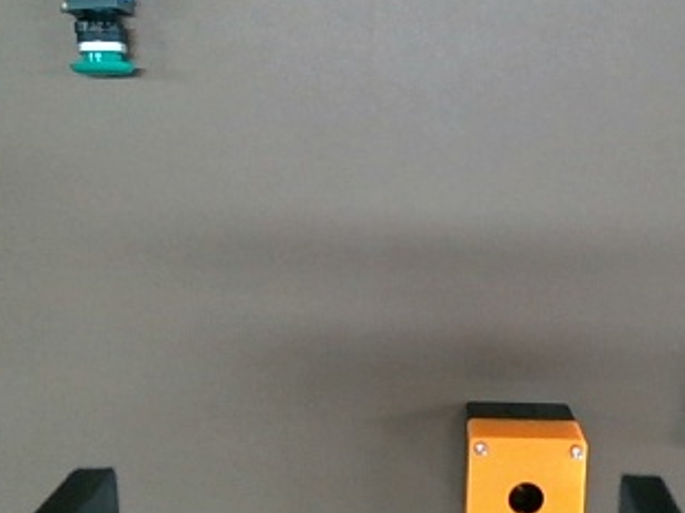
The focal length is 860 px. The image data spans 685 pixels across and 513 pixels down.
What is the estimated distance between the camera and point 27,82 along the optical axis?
57.2 cm

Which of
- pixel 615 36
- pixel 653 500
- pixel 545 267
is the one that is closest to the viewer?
pixel 653 500

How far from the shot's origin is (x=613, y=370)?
1.870 feet

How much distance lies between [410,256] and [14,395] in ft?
0.943

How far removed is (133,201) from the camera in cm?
58.0

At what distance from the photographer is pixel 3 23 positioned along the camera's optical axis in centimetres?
56.6

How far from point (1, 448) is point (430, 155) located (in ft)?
1.173

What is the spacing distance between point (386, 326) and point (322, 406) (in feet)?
0.232

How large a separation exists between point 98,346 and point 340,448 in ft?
0.583

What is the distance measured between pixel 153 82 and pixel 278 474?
278 millimetres

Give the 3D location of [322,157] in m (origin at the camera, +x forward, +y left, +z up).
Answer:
(0.561, 0.012, 0.066)

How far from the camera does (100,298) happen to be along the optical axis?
59.5 centimetres

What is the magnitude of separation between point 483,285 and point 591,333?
3.16 inches

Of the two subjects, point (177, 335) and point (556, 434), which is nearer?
point (556, 434)

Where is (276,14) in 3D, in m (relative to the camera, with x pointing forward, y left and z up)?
(0.546, 0.042, 0.157)

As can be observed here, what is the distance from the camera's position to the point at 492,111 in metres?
0.544

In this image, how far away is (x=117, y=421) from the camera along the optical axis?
2.004 feet

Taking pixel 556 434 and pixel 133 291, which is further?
pixel 133 291

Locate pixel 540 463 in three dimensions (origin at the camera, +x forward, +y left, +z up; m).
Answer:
(0.527, -0.123, -0.127)

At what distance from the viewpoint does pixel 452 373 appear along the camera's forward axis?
58.1 centimetres

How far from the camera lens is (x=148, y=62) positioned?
1.840ft

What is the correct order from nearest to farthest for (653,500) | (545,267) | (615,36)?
(653,500) < (615,36) < (545,267)

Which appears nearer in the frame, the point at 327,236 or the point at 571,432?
the point at 571,432
